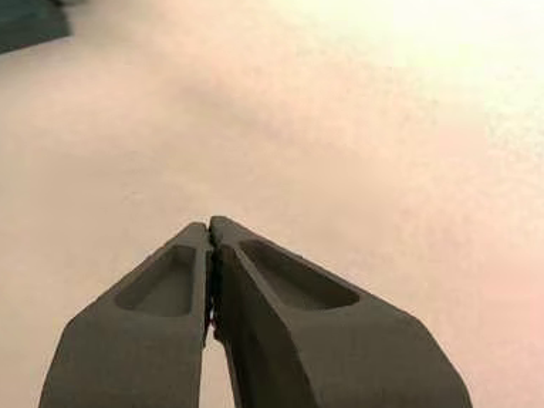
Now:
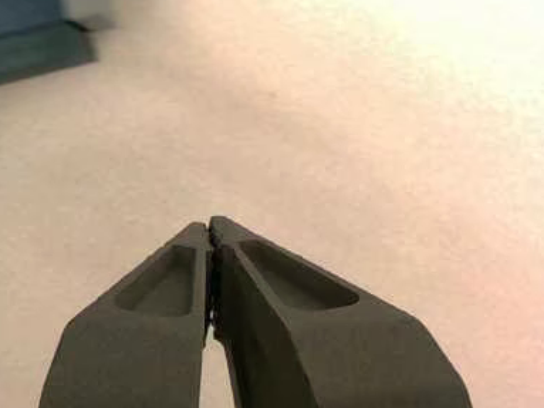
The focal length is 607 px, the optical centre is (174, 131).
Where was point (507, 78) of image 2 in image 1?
[495, 62]
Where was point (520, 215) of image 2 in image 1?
[509, 194]
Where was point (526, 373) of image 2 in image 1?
[516, 348]
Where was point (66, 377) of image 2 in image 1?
on the gripper
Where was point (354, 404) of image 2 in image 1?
on the gripper
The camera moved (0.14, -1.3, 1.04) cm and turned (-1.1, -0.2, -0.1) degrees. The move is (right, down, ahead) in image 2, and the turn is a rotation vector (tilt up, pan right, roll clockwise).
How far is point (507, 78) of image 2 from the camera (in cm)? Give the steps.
Match in image 1: (495, 62)
Lens distortion: small
Corrected for the turn = (495, 62) rotated by (1.1, 0.2, 0.1) degrees = (499, 51)
Parallax in y = 51 - 78 = -27 px
Pixels from centre = 51 - 131 = -80 px
Depth = (focal length * move down - pixels from centre * move ahead) / parallax = (607 * (-1.3) - (-80) * 1.04) / (-27) = (-789.1 - (-83.2)) / (-27) = -705.9 / (-27) = 26.1 cm
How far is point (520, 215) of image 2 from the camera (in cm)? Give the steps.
Match in image 1: (509, 194)
Lens distortion: small
Corrected for the turn = (509, 194) rotated by (1.1, 0.2, 0.1) degrees = (511, 183)
Parallax in y = 183 - 215 = -32 px
Pixels from centre = 183 - 131 = 52 px
Depth = (focal length * move down - pixels from centre * move ahead) / parallax = (607 * (-1.3) - 52 * 1.04) / (-32) = (-789.1 - 54.08) / (-32) = -843.18 / (-32) = 26.3 cm
